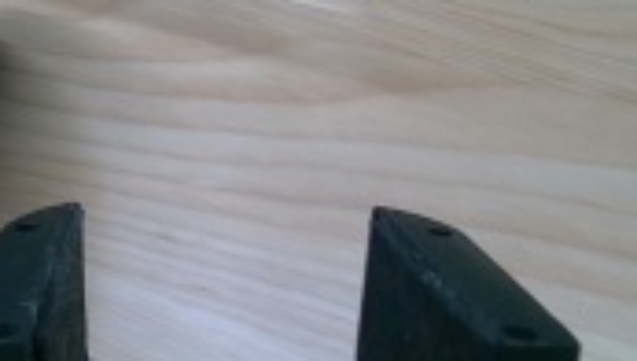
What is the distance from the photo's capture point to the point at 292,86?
8.25 inches

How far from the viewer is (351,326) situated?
165mm

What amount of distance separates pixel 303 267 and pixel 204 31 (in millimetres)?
84

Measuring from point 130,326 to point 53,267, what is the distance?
8.4cm

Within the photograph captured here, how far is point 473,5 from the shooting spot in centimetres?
22.6

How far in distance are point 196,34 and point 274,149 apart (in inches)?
1.92

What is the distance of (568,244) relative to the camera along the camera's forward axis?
177 mm

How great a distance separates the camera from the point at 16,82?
21.5cm

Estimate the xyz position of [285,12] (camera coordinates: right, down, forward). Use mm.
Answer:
(-10, -46, 228)

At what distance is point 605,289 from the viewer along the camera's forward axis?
0.170 meters

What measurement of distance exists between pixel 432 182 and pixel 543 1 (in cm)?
6.8

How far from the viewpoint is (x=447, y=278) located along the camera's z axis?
0.297ft

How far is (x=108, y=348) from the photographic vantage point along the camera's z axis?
16.2cm

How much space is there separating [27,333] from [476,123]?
0.146 meters

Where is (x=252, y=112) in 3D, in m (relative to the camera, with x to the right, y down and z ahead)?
(-0.017, -0.017, 0.204)

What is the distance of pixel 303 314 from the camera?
167 mm

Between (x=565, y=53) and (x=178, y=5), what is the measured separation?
103mm

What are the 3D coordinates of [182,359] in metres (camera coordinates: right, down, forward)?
(-0.028, 0.037, 0.160)
